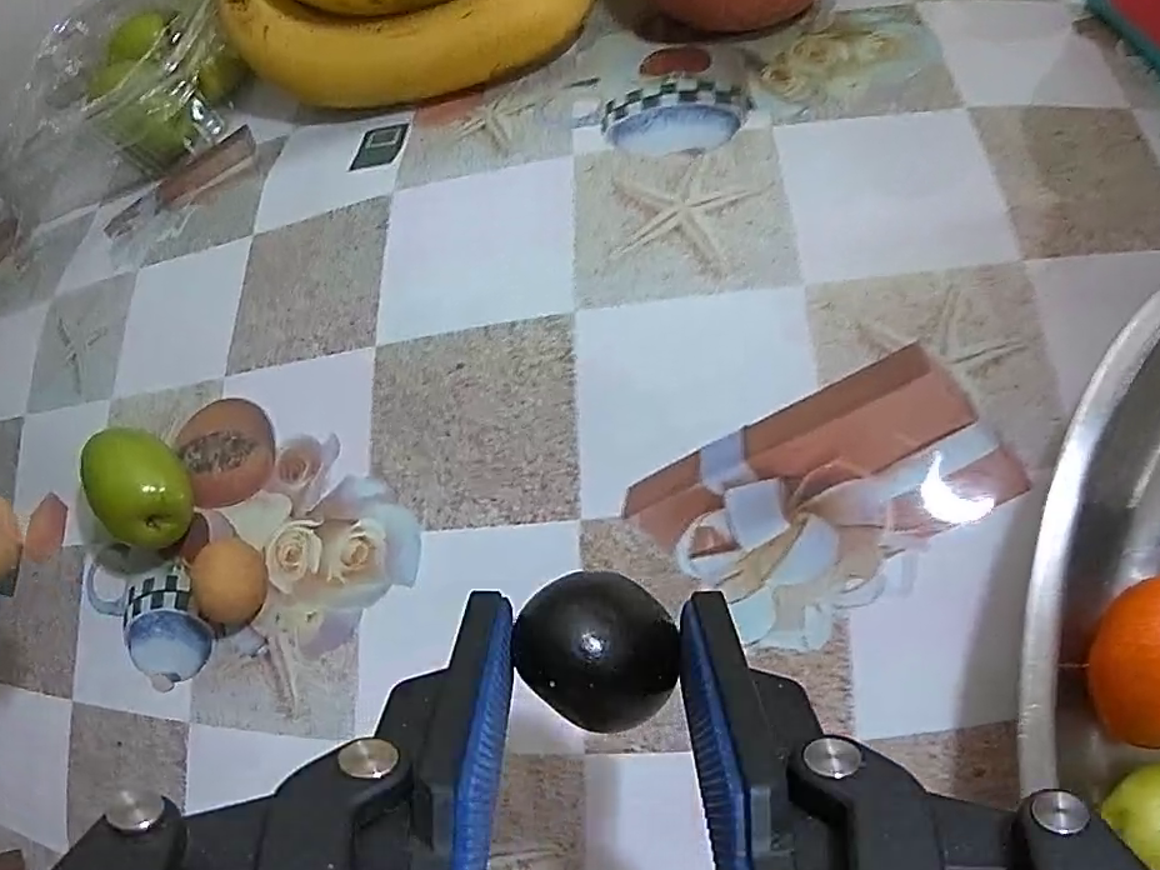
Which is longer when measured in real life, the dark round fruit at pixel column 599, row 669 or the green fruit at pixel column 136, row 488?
the green fruit
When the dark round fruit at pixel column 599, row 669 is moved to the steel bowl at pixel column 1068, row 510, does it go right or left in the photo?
right
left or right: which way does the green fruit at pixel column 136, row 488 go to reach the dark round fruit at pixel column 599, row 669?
right
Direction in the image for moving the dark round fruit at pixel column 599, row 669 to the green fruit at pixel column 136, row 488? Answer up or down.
up
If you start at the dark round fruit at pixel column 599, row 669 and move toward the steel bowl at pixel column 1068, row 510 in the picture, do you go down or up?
up
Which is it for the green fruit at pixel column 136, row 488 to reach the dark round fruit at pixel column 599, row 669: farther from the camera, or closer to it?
closer
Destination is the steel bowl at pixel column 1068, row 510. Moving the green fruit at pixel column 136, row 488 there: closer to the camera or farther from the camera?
closer
